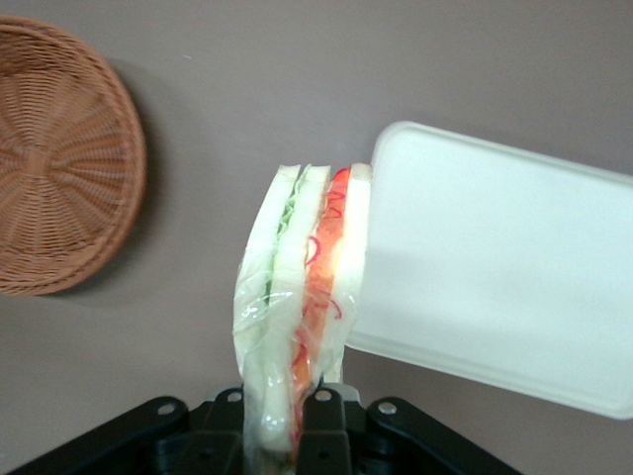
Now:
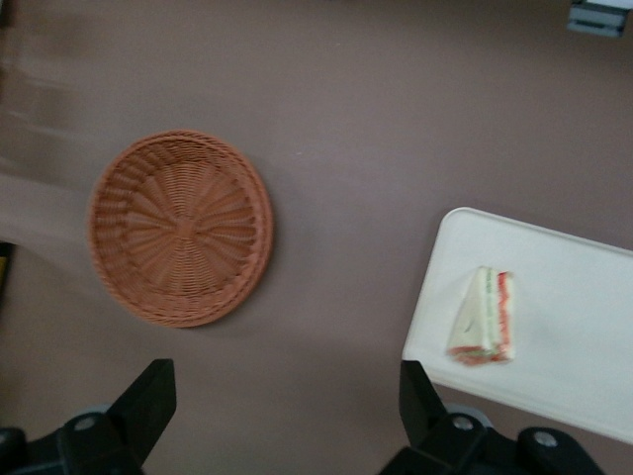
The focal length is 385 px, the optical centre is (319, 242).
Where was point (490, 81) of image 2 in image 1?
out of view
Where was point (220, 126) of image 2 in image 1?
[75, 18]
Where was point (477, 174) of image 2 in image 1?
[426, 77]
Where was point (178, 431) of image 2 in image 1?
[55, 426]
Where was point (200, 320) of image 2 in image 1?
[57, 284]
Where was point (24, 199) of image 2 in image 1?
out of view
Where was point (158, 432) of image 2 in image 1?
on the gripper
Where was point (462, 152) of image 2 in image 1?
[406, 47]
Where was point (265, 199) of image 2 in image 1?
[131, 114]
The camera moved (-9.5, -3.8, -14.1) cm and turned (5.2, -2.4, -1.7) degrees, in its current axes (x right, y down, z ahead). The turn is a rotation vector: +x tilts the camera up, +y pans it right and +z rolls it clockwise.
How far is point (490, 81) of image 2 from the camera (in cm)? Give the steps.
Match in image 1: out of view, so can't triangulate
Depth by eye ≈ 57.2 cm
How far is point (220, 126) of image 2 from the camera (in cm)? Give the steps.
Match in image 1: (75, 18)
Lens distortion: small
Corrected for the turn = (75, 18) rotated by (-5.2, 2.4, 1.7) degrees = (113, 61)
Parallax in x = 113 - 220 = -107 px
Pixels from centre = 113 - 319 = -206 px
Depth = (focal length * move right - pixels from centre * move ahead) / parallax = (385 * (-9.5) - (-206) * (-14.1)) / (-107) = (-3657.5 - 2904.6) / (-107) = -6562.1 / (-107) = 61.3 cm
